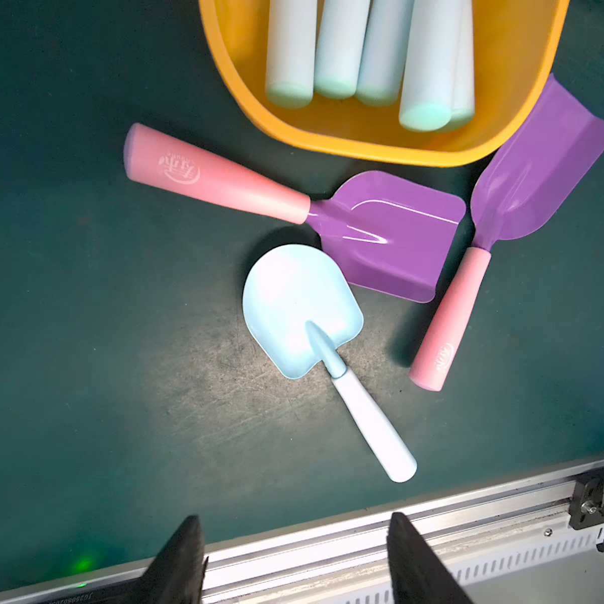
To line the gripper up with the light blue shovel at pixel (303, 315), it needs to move 0.004 meters to the right.
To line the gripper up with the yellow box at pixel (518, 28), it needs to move 0.114 meters to the right.
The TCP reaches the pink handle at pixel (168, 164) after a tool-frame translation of 0.066 meters to the left, 0.075 meters up and 0.125 meters forward.
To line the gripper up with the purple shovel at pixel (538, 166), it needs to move 0.172 meters to the right.
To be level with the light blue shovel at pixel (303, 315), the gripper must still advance 0.153 meters.
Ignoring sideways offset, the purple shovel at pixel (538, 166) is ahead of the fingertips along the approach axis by 0.197 meters.
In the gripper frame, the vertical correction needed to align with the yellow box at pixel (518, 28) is 0.134 meters up.
